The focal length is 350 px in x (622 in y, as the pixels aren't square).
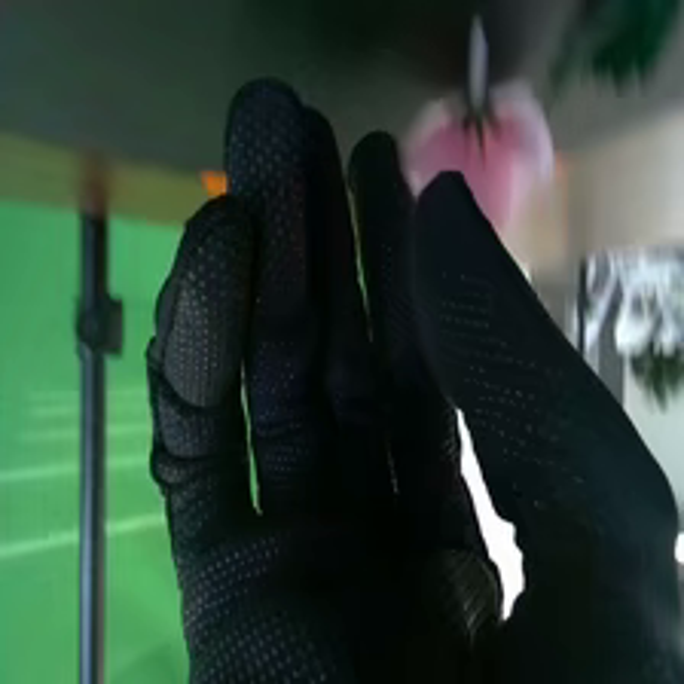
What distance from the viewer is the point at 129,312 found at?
981 mm

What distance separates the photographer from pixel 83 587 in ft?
0.973

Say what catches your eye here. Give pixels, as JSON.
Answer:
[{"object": "pink flower", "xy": [514, 151]}]

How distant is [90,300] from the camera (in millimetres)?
297

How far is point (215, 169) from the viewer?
20.8 cm

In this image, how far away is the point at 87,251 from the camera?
11.76 inches

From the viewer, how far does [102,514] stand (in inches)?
12.15

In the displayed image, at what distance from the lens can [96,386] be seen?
30.3 centimetres

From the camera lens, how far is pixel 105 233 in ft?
1.015

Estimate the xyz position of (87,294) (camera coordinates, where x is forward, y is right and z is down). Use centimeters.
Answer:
(29.7, -22.4, -2.2)

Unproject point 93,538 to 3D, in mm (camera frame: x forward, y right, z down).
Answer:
(301, -222, 99)
